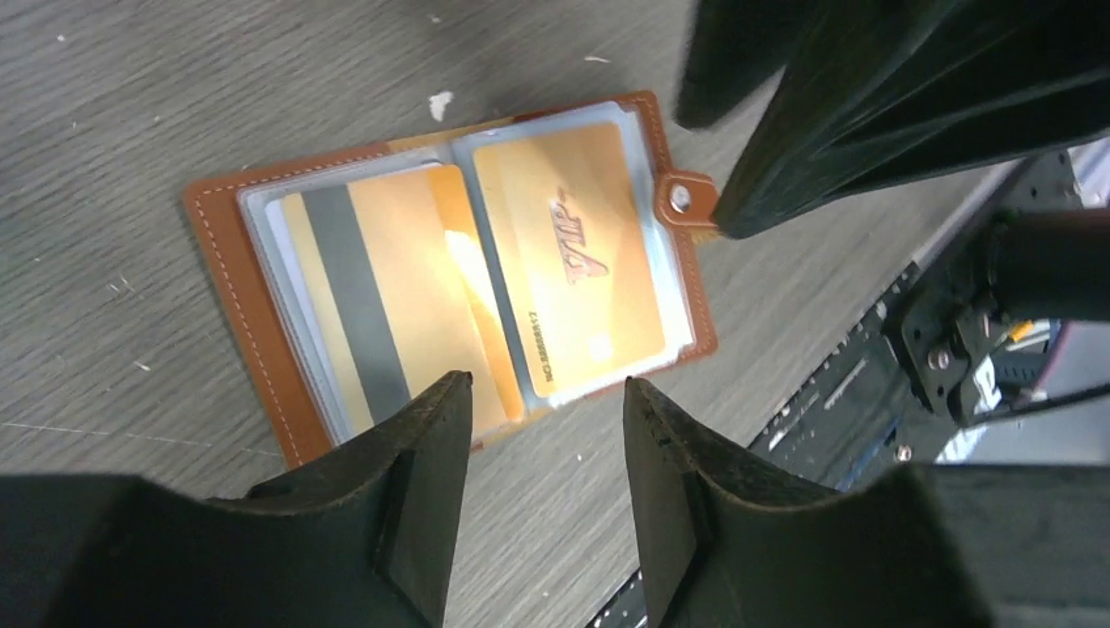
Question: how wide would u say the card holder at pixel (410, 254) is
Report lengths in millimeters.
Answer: 101mm

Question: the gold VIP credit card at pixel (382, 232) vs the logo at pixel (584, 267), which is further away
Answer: The logo

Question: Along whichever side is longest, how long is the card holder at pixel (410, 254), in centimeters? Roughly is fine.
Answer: 16cm

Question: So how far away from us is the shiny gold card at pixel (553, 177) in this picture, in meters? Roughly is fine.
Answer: 0.19m

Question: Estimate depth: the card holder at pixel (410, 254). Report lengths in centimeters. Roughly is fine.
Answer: 17cm

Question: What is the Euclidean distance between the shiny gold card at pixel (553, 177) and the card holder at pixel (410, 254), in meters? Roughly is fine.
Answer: 0.05m

